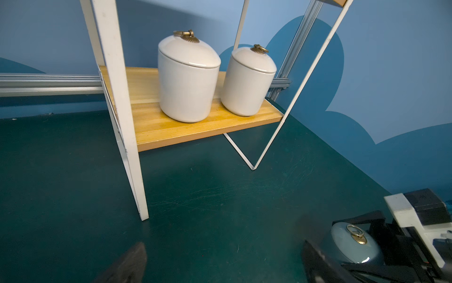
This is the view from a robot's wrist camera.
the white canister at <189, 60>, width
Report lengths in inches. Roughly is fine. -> 3 in
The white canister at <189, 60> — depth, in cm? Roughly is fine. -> 17 cm
